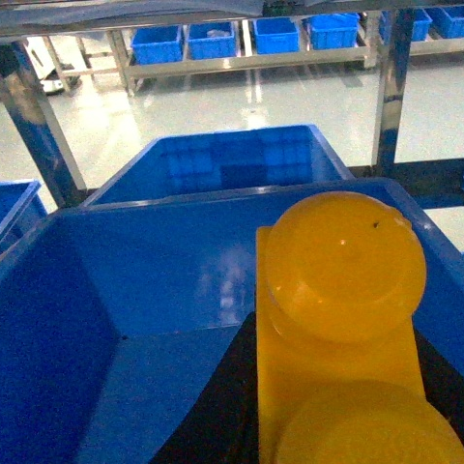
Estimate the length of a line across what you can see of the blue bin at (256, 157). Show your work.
Real span ≈ 33.3 cm
Edges: (118, 172), (332, 150)
Span in pixels = √((332 − 118)² + (172 − 150)²) = 215 px
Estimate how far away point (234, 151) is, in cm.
81.2
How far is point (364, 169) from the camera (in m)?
0.827
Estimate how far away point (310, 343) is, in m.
0.067
